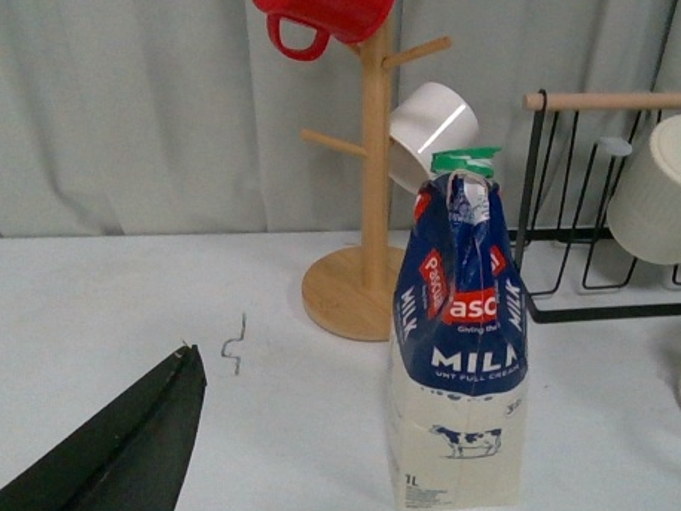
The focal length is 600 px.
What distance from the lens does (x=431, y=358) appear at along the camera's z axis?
0.916 ft

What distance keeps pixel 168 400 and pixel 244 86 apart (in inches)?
17.88

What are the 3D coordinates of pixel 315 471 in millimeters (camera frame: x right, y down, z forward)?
(-15, 136, 381)

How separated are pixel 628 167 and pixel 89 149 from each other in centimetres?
45.9

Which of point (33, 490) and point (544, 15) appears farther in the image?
point (544, 15)

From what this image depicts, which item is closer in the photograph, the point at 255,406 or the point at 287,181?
the point at 255,406

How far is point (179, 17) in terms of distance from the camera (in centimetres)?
46.7

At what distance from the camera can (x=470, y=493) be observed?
0.341 meters

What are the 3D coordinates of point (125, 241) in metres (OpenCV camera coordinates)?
(-0.214, -0.015, 0.610)

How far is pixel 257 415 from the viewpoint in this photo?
0.421 metres

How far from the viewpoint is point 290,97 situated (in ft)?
1.646

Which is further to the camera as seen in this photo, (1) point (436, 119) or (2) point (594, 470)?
(1) point (436, 119)

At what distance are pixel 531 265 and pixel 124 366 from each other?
0.365 meters

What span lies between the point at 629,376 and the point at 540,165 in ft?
0.669

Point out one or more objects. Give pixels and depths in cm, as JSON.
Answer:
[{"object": "milk", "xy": [457, 354], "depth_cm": 27.3}]

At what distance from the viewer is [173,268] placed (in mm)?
571

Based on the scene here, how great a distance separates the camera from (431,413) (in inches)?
11.64

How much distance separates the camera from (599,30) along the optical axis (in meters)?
0.476
